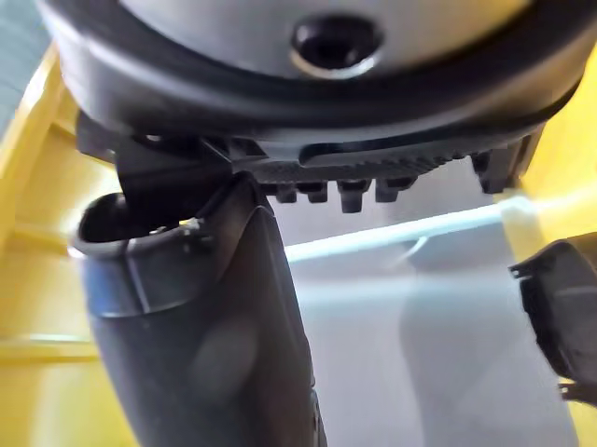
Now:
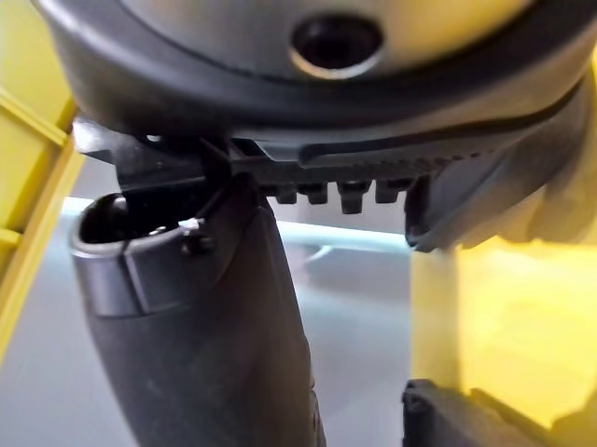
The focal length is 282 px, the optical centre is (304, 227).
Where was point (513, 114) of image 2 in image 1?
on the gripper
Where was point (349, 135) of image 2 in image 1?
on the gripper
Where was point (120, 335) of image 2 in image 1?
on the gripper
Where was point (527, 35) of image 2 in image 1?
on the gripper
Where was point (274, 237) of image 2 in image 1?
on the gripper
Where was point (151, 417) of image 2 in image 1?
on the gripper
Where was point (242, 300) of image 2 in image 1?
on the gripper
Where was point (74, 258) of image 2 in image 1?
on the gripper
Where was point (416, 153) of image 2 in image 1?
on the gripper
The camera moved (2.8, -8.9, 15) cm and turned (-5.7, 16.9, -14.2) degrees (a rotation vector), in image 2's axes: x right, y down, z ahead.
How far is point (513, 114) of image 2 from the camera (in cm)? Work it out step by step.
Same point in image 1: it moves with the camera, so can't triangulate
Estimated depth ≈ 6.1 cm
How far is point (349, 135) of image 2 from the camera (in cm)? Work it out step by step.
Same point in image 1: it moves with the camera, so can't triangulate
Estimated depth ≈ 6.1 cm
